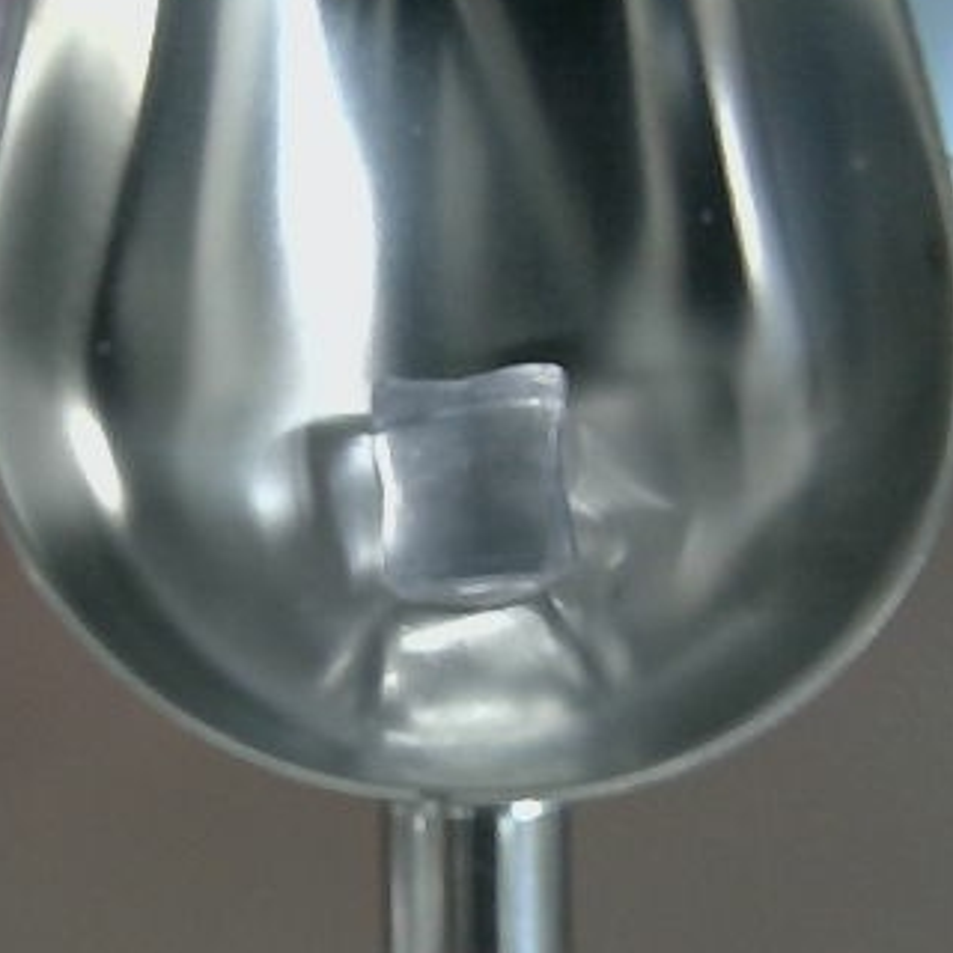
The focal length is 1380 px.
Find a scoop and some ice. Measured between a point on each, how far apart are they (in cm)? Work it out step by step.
Scoop: pixel (472, 343), depth ≈ 14.8 cm
Ice: pixel (477, 522), depth ≈ 13.8 cm
Gap in the image plane ≈ 2.0 cm
Depth gap = 14.8 − 13.8 = 1.0 cm
Straight-line distance = √(gap in the image plane² + depth gap²) = √(2.0² + 1.0²) = 2.2 cm
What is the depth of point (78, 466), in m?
0.136
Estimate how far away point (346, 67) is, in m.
0.153
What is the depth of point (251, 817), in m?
0.344
